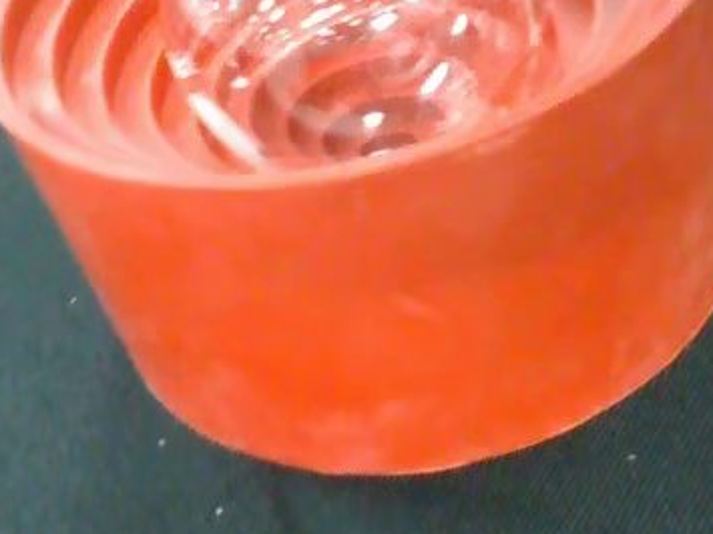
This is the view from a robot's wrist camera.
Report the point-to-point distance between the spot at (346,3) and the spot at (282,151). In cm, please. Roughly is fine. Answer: Roughly 2 cm
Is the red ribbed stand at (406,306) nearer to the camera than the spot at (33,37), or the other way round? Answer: The red ribbed stand at (406,306)
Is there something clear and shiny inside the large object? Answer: Yes, there is a clear, shiny item inside it that reflects the light.
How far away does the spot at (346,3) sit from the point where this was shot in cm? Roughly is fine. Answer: Roughly 15 cm
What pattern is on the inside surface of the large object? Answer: It has ring-shaped steps or ridges that go around the inside.
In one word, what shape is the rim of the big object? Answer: Round
